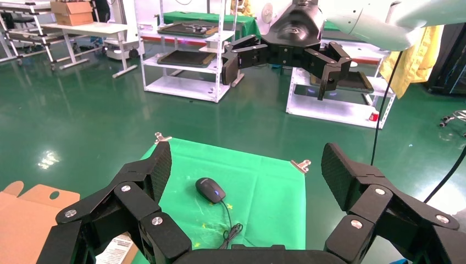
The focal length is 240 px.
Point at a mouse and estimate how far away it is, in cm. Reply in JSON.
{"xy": [207, 187], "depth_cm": 68.1}
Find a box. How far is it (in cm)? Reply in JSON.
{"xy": [65, 11], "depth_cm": 282.5}
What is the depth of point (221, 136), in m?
2.183
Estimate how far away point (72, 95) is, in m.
2.681
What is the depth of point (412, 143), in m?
2.158
